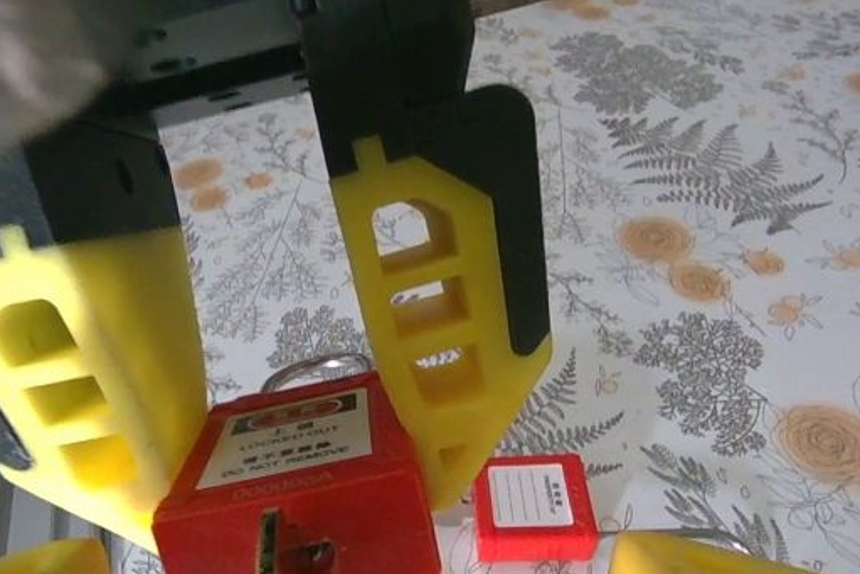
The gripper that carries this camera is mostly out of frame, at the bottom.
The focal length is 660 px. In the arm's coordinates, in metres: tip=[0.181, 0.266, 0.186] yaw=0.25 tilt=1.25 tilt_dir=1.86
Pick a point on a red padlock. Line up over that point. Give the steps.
Red padlock: pixel (290, 504)
Spot straight below the gripper: (359, 568)
Offset right in the image ≈ -0.008 m
Offset up in the image ≈ 0.005 m
Image right, in the arm's axes = (cos(yaw), sin(yaw)) = (cos(0.25), sin(0.25)) = (0.969, 0.247)
Image up, in the arm's axes = (-sin(yaw), cos(yaw)) = (-0.247, 0.969)
Move = offset right × image right + offset up × image up = -0.008 × (0.969, 0.247) + 0.005 × (-0.247, 0.969) = (-0.009, 0.003) m
Target = tip + move = (0.181, 0.266) + (-0.009, 0.003) = (0.172, 0.269) m
Length of the move = √((-0.009)² + 0.003²) = 0.009 m
Already lined up (within 0.02 m)? 0.009 < 0.02, so yes
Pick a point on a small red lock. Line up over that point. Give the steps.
Small red lock: pixel (530, 507)
Spot straight below the gripper: (359, 568)
Offset right in the image ≈ 0.050 m
Offset up in the image ≈ 0.091 m
Image right, in the arm's axes = (cos(yaw), sin(yaw)) = (cos(0.25), sin(0.25)) = (0.969, 0.247)
Image up, in the arm's axes = (-sin(yaw), cos(yaw)) = (-0.247, 0.969)
Move = offset right × image right + offset up × image up = 0.050 × (0.969, 0.247) + 0.091 × (-0.247, 0.969) = (0.026, 0.101) m
Target = tip + move = (0.181, 0.266) + (0.026, 0.101) = (0.207, 0.367) m
Length of the move = √(0.026² + 0.101²) = 0.104 m
Already lined up (within 0.02 m)? 0.104 ≥ 0.02, so no
